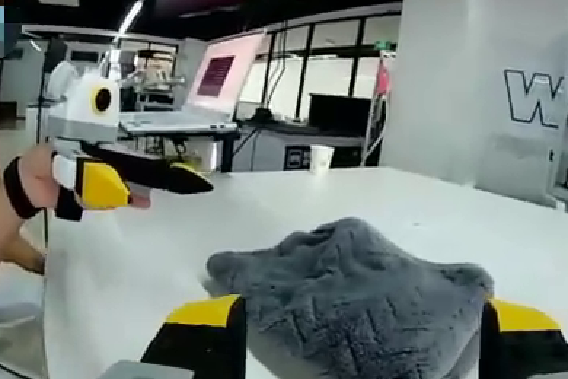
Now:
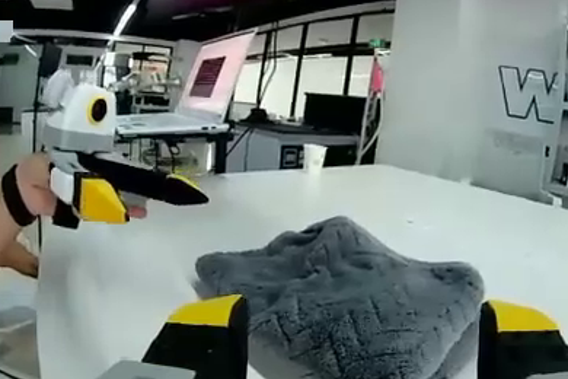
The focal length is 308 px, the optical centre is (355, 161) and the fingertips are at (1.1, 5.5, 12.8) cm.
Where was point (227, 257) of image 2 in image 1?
[239, 256]
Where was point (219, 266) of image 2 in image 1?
[230, 265]
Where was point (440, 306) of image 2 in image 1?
[454, 306]
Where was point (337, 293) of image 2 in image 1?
[351, 293]
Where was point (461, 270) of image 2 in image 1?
[472, 271]
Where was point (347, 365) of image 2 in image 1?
[364, 363]
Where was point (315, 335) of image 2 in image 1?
[331, 335]
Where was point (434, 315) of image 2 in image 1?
[449, 315]
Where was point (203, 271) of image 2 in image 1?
[214, 270]
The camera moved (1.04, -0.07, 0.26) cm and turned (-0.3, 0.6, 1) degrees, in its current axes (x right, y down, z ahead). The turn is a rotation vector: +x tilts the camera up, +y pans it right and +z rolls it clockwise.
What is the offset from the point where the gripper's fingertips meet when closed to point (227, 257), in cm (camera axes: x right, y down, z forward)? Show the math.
In image 1: (239, 256)
Lens distortion: too large to triangulate
Estimated depth ≈ 28.5 cm
Right of the camera ≈ -13.1 cm
Down from the camera ≈ 9.8 cm
From the fingertips = (right, down, depth) − fingertips = (-13.1, 9.8, 28.5) − (1.1, 5.5, 12.8) = (-14.2, 4.3, 15.7) cm
Between the fingers? no
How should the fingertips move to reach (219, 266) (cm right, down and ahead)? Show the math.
In image 1: (230, 265)
Lens distortion: too large to triangulate
Estimated depth ≈ 26.4 cm
Right of the camera ≈ -13.2 cm
Down from the camera ≈ 10.1 cm
From the fingertips = (right, down, depth) − fingertips = (-13.2, 10.1, 26.4) − (1.1, 5.5, 12.8) = (-14.3, 4.6, 13.6) cm
Between the fingers? no
